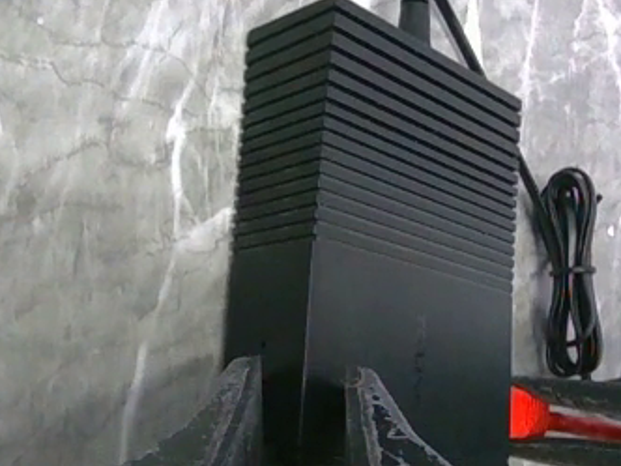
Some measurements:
Question: From where the camera is, is the point at column 28, row 197 the more distant one compared to the point at column 554, row 135? True or false?
Answer: false

Question: Pick the nearer of the point at column 590, row 38 and the point at column 285, row 345.
Answer: the point at column 285, row 345

Question: Does the point at column 70, row 371 fall at a range of less than 70 mm from the camera? True or false?
Answer: false

Question: So how far away from us is the point at column 253, row 51 in this picture? I need it in millimeters.
Answer: 166 mm

Question: What's the distance to the point at column 498, row 287 from the camera position? I need it in millimeters.
Answer: 179 mm

Question: Could you tell me how far apart the point at column 554, row 135 and the point at column 590, row 38 really are? I need it in millimeters.
Answer: 51 mm

